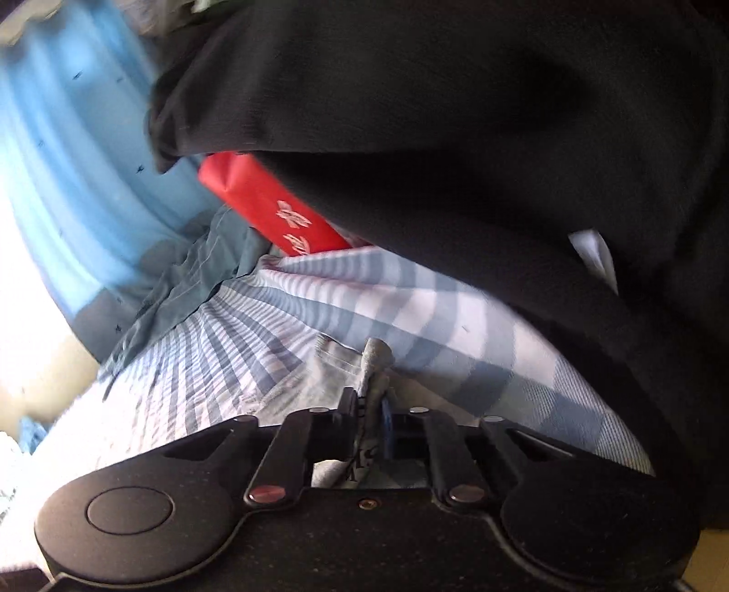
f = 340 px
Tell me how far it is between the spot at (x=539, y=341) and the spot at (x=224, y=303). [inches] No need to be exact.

About 27 inches.

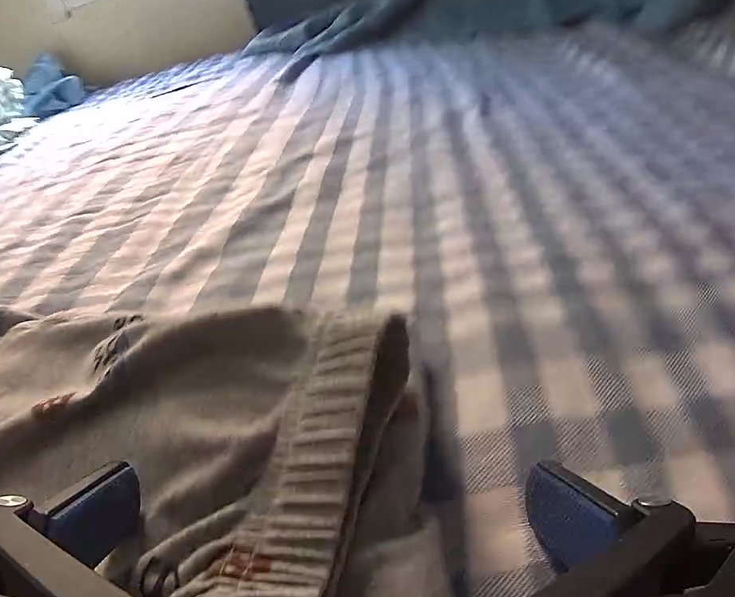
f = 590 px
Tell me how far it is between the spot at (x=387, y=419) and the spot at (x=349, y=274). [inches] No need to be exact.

About 5 inches.

